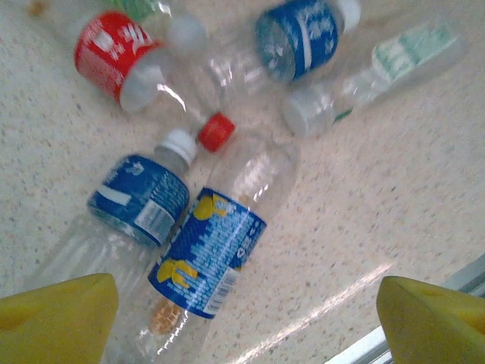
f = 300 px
If the jaws kept going straight ahead, would they pass within 3.1 cm of the red-capped bottle near (215, 254)?
[A] Yes [B] No
[B]

Estimate the camera's range to the red-capped bottle near (215, 254).
[A] 19.5 cm [B] 37.7 cm
[A]

Is the pointing axis of your fingers within 3 cm of the white-capped bottle near (140, 202)?
[A] Yes [B] No
[B]

How far does the arm still need to advance before the fingertips are even with the white-capped bottle near (140, 202)?
[A] 9.7 cm [B] 14.0 cm
[A]

